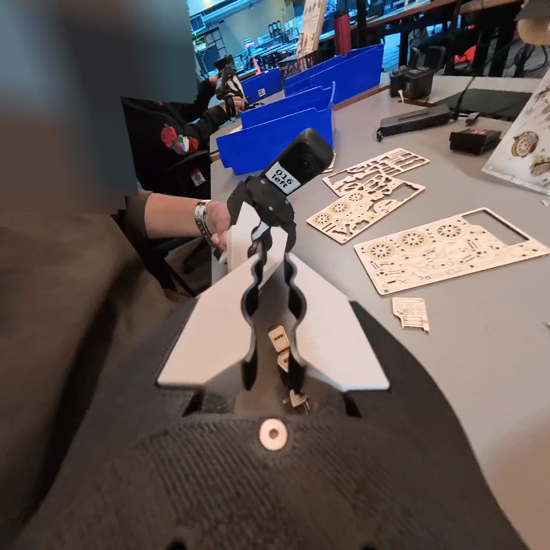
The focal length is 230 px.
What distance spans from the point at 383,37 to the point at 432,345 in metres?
3.360

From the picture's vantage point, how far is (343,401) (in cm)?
6.0

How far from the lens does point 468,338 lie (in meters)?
0.198

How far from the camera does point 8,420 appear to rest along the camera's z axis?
139mm

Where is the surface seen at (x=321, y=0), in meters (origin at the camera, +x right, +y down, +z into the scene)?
(0.188, -1.109, 0.933)

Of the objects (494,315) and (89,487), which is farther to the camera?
(494,315)

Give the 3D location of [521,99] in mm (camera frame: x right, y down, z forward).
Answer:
(480, -342, 450)

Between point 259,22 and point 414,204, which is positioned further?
point 259,22

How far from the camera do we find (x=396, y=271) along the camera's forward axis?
0.265 metres

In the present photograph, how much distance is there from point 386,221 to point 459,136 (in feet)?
0.715

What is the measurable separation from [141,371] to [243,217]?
196 millimetres

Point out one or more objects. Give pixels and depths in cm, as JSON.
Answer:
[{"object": "small offcut", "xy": [410, 312], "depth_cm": 22.7}]

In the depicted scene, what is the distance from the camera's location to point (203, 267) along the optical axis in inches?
64.71

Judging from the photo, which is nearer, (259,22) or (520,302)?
(520,302)

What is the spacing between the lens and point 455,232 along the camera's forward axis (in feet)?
0.912

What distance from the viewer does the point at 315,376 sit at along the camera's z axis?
68mm

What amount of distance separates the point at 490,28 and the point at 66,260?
2736 mm

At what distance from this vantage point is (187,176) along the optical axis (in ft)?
3.443
